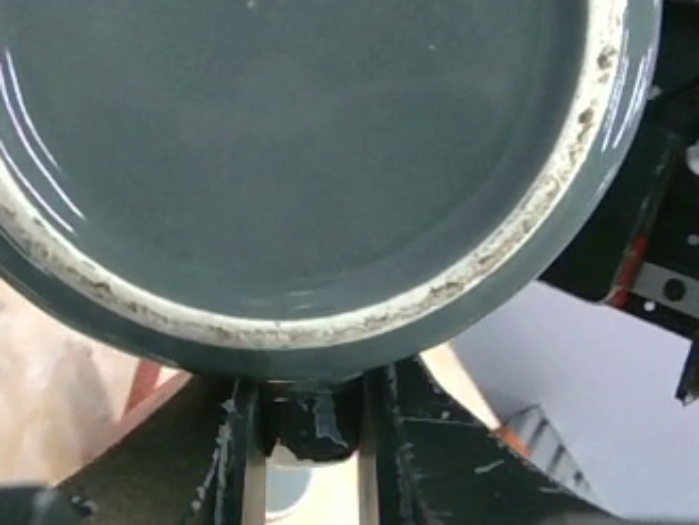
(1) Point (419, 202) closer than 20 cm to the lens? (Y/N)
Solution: Y
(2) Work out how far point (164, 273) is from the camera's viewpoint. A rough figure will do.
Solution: Looks like 10 cm.
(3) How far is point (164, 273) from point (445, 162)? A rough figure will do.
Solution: It comes to 3 cm.
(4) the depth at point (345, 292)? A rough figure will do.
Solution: Approximately 10 cm.
